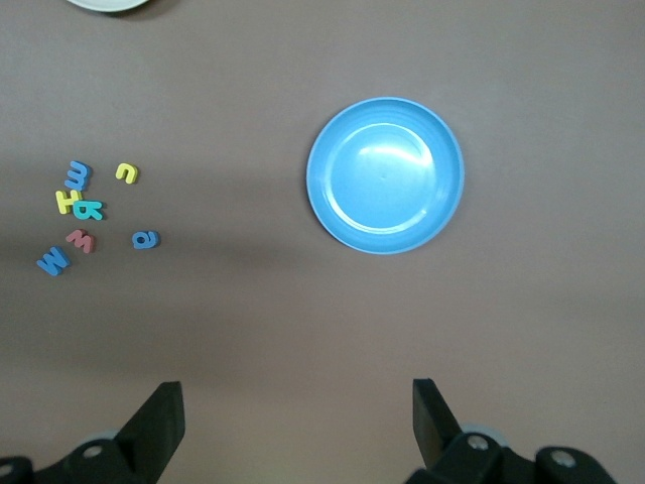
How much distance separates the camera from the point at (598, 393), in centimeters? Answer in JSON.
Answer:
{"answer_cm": 57.8}
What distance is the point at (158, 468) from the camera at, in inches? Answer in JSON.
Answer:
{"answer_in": 4.9}
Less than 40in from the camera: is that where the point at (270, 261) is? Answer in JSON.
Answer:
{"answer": true}
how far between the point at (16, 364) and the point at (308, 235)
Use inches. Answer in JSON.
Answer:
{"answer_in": 19.5}
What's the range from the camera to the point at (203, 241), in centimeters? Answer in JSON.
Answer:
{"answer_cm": 54.3}
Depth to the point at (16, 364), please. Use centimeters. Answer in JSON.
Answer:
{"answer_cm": 59.2}
